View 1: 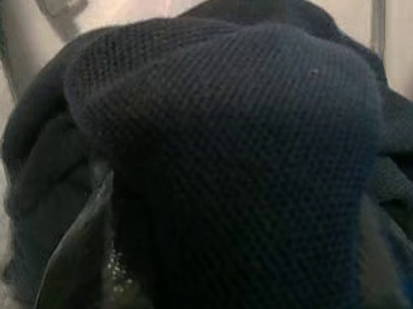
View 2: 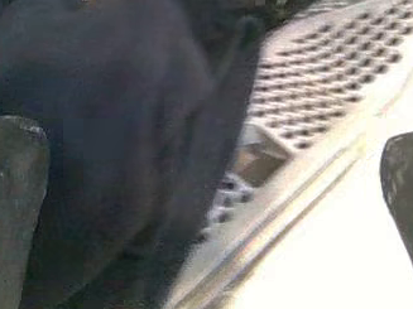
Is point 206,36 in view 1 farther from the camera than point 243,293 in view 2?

no

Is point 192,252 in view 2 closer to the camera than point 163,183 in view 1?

no

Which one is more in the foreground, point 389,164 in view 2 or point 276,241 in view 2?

point 389,164 in view 2

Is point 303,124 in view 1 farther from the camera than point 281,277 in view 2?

no

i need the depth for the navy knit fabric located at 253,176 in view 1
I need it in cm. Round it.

6 centimetres

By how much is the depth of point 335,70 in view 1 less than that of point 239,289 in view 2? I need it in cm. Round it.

10 centimetres

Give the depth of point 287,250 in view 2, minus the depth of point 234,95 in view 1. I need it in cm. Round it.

11 centimetres

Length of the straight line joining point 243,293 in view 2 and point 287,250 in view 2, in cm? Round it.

2 centimetres

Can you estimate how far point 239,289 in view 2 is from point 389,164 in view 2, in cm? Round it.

8 centimetres

